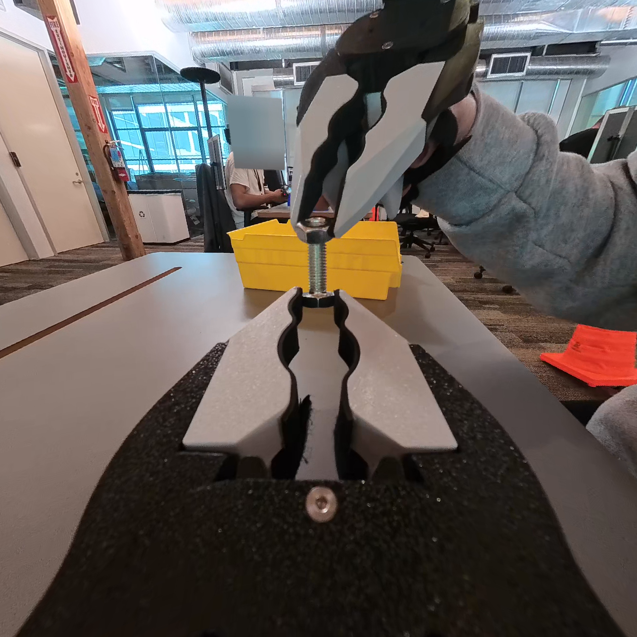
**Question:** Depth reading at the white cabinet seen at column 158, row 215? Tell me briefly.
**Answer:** It's about 4.0 meters away.

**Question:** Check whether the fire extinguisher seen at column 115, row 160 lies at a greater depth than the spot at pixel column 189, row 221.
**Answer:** no

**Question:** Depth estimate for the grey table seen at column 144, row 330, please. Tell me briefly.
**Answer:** 0.4 meters.

